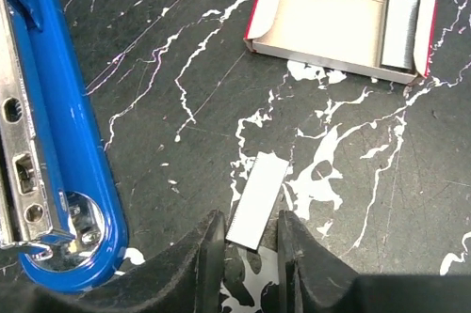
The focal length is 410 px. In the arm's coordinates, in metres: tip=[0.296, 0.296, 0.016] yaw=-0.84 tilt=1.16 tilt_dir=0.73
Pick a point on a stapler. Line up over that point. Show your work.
Stapler: pixel (60, 224)
Going straight down, the gripper lands at: (250, 221)
Offset right in the image ≈ -0.058 m
Offset up in the image ≈ -0.005 m
Image right, in the arm's axes = (cos(yaw), sin(yaw)) = (cos(-0.84), sin(-0.84)) = (0.667, -0.745)
Image up, in the arm's axes = (-sin(yaw), cos(yaw)) = (0.745, 0.667)
Move = offset right × image right + offset up × image up = -0.058 × (0.667, -0.745) + (-0.005) × (0.745, 0.667) = (-0.042, 0.040) m
Goal = tip + move = (0.296, 0.296) + (-0.042, 0.040) = (0.254, 0.336) m
Length of the move = √((-0.042)² + 0.040²) = 0.058 m
Lined up to begin with (within 0.02 m)? 0.058 ≥ 0.02, so no
